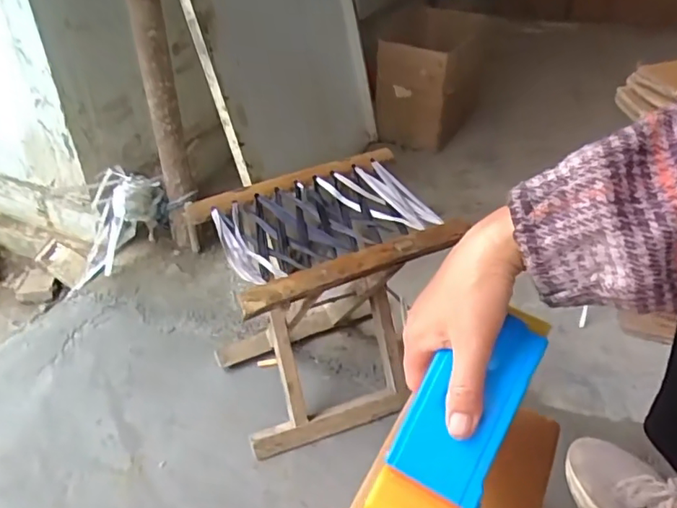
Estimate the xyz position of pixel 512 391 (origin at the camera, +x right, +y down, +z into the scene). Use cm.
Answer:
(10.8, 8.5, 34.5)

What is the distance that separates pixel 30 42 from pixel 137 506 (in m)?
0.672

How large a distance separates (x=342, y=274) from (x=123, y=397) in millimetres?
414

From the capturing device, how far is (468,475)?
13.22 inches

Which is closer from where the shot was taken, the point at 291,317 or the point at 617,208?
the point at 617,208

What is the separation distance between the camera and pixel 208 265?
40.33 inches

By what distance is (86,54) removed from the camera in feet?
2.975

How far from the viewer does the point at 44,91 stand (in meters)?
0.882

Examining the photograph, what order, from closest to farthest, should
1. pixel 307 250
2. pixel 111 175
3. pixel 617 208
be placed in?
pixel 617 208 < pixel 307 250 < pixel 111 175

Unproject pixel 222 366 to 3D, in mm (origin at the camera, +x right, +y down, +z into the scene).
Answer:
(-171, 166, 827)

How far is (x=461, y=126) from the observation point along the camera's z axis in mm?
1450

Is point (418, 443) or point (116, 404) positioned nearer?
point (418, 443)

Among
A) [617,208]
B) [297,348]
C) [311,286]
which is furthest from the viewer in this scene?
[297,348]

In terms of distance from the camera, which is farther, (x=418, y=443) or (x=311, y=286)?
(x=311, y=286)

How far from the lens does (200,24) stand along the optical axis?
0.749 metres

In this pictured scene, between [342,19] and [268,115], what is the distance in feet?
0.902

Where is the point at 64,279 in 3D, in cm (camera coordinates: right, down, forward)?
(-49.4, 4.6, 100.9)

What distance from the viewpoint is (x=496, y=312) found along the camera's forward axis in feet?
1.117

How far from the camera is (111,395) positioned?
2.586 ft

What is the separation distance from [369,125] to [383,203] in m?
0.755

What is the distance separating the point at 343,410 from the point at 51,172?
2.184ft

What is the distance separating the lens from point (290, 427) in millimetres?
729

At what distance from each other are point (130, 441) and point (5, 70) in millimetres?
610
